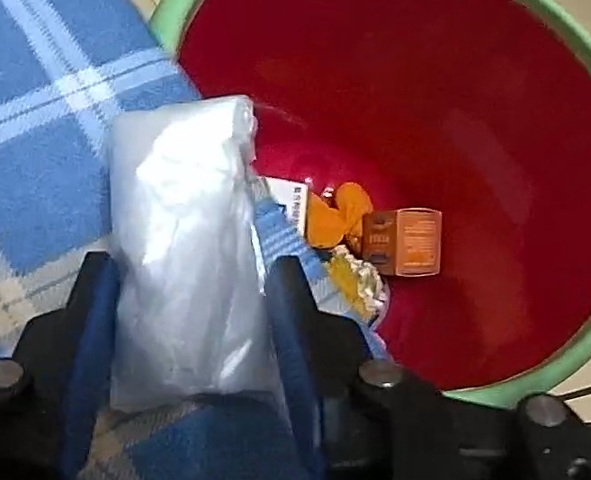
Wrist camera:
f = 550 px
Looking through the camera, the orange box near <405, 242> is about forty centimetres away.
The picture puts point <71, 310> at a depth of ten centimetres.
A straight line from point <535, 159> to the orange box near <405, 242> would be twelve centimetres long.
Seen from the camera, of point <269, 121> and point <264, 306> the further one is point <269, 121>.
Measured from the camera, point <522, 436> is eight centimetres away.
